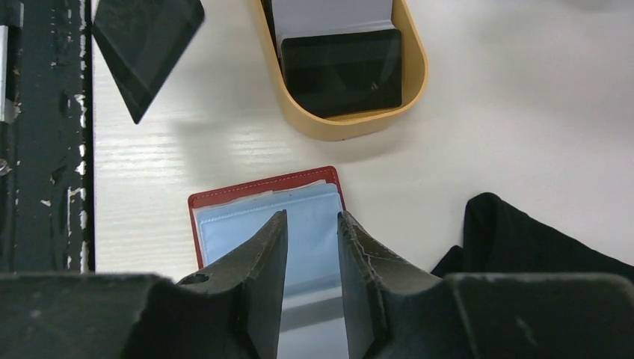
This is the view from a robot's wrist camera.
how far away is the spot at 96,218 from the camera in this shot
8.2 inches
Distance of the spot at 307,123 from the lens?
8.2 inches
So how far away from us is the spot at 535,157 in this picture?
10.4 inches
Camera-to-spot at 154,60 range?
5.6 inches
